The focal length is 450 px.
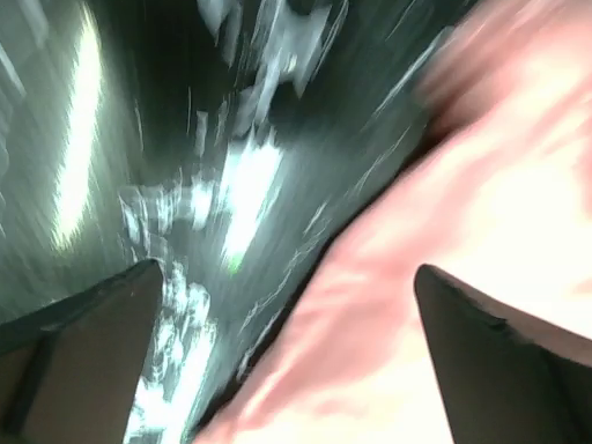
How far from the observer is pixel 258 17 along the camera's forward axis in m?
0.141

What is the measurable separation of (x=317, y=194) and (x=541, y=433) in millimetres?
120

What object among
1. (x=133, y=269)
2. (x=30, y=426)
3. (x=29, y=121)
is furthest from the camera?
(x=29, y=121)

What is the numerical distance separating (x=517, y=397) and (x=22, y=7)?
16.1 cm

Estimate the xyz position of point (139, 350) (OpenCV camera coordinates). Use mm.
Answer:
(-44, 36, 127)

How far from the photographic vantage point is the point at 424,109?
0.551ft

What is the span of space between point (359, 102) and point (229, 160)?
0.170ft

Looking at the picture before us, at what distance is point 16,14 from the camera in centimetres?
13.0

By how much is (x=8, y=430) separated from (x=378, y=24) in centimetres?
14.4

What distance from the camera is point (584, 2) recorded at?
0.154m

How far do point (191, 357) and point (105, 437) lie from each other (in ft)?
0.389

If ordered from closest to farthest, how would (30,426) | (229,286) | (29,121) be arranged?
(30,426)
(29,121)
(229,286)

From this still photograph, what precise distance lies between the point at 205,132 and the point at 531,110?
0.411ft

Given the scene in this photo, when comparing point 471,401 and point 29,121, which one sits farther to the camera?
point 29,121

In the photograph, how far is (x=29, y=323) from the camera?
88 mm

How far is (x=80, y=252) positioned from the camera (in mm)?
179

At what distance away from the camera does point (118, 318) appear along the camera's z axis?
0.366 ft

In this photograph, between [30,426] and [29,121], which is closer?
[30,426]

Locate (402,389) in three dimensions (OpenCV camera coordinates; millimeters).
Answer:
(60, 93, 253)

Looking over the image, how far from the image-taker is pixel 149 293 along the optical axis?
0.443ft

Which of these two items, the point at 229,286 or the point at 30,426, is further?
the point at 229,286

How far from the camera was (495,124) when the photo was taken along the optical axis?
0.575 ft

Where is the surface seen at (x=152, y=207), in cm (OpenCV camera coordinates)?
(-5.5, -0.6, 17.3)
